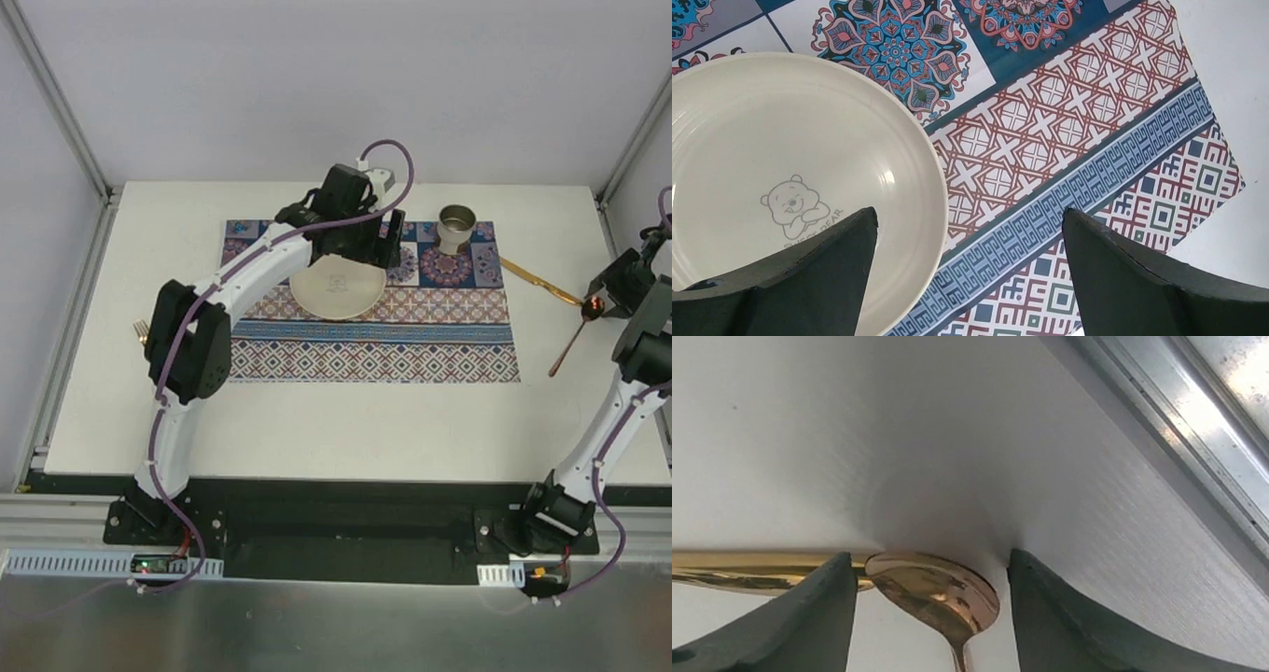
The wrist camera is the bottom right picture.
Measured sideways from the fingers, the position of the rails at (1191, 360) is 6.6 cm to the right.
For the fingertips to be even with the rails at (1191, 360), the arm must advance 2.7 cm.
